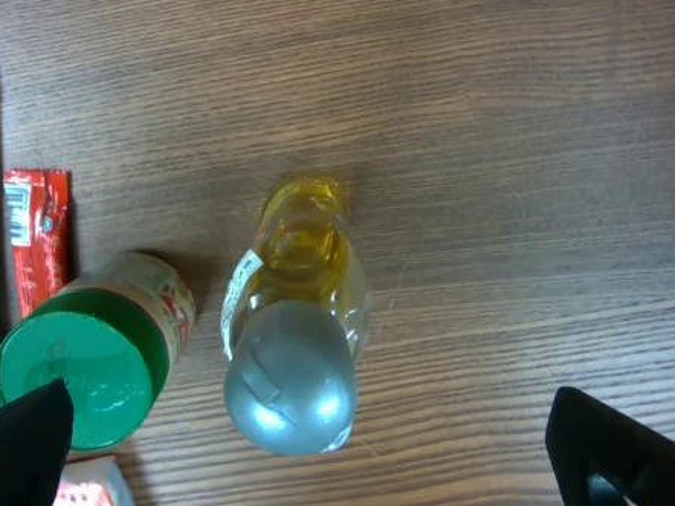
Projected onto the approach axis, the distance from the fingertips to the yellow bottle at pixel (301, 286) comes to 5 cm.
Seen from the wrist camera, the green-lidded jar at pixel (87, 369) is offset from the fingertips by 9 cm to the left.
Ignoring sideways offset, the green-lidded jar at pixel (87, 369) is ahead of the fingertips along the gripper's axis by 9 cm.
